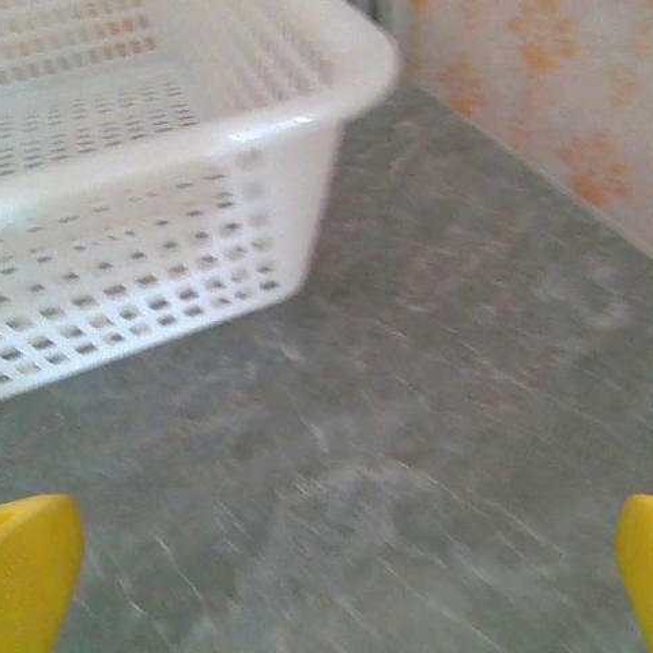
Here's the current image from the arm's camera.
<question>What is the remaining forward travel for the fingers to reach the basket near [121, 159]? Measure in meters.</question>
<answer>0.061 meters.</answer>
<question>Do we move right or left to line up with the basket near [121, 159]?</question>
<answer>Left.</answer>
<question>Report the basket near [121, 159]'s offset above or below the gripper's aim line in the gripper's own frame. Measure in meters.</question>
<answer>Up 0.052 meters.</answer>
